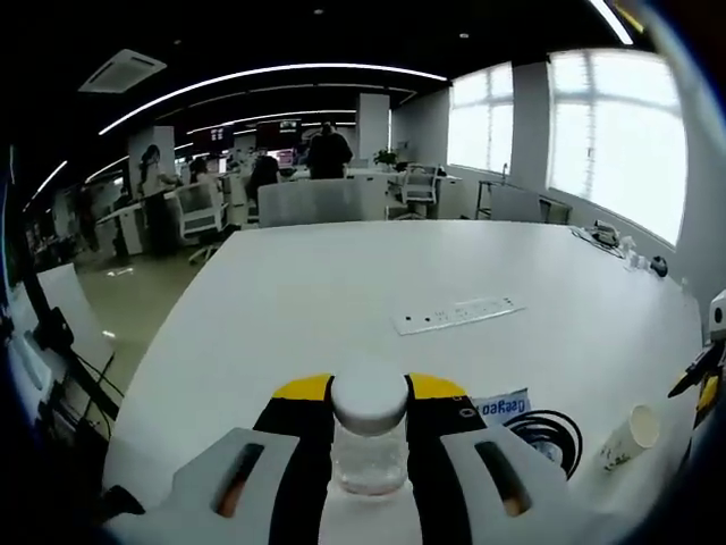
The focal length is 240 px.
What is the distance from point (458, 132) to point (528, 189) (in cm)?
194.7

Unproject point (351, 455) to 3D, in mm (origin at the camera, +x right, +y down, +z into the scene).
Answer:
(-19, 189, 190)

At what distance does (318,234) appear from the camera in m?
0.761

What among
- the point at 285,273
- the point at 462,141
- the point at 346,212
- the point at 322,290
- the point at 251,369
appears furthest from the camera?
the point at 462,141

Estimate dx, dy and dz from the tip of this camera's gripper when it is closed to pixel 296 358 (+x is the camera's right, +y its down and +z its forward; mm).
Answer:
(-101, 73, 187)

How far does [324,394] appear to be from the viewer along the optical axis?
0.294ft

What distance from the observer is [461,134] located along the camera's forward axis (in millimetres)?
3532

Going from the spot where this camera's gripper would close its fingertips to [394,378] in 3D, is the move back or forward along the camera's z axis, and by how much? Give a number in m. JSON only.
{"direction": "back", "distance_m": 0.031}

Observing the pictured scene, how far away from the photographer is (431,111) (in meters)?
4.225

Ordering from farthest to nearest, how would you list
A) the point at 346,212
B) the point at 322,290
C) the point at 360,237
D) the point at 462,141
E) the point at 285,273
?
1. the point at 462,141
2. the point at 346,212
3. the point at 360,237
4. the point at 285,273
5. the point at 322,290

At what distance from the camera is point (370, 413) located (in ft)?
0.268

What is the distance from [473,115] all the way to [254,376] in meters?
4.324

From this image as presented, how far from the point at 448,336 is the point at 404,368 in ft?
0.324

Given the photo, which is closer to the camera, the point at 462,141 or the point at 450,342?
the point at 450,342

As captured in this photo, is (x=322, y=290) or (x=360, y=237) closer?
(x=322, y=290)

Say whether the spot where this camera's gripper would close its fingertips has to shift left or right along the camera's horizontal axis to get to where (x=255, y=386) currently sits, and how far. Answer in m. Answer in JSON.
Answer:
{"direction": "left", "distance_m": 0.145}

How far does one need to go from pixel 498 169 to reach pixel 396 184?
1.539 m

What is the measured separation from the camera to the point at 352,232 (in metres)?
0.787

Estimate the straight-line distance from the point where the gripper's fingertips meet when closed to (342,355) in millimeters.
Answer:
211

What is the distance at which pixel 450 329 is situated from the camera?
369 millimetres

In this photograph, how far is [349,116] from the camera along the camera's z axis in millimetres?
5075

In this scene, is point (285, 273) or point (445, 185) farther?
point (445, 185)

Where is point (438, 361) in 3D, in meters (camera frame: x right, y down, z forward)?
(0.096, 0.128, 0.310)

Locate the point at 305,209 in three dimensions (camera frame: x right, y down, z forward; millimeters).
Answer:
(-257, -243, 917)

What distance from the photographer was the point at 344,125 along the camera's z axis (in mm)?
5126

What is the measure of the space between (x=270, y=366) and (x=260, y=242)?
1.672 ft

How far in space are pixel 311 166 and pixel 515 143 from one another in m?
2.575
